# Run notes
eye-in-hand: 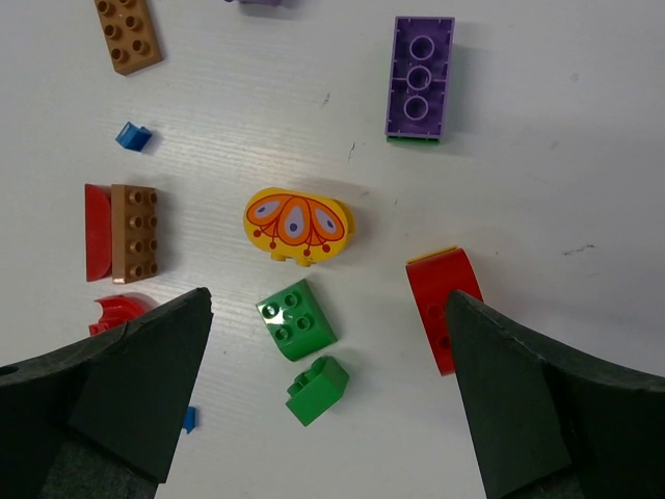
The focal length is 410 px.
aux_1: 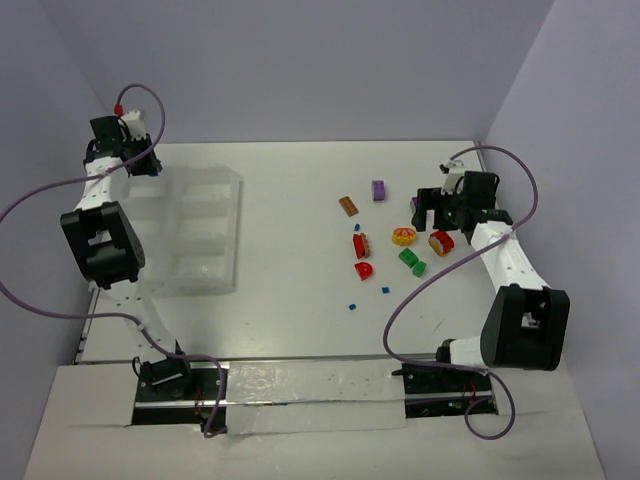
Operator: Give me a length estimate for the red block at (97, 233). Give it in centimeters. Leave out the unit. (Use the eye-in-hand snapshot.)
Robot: 6.0
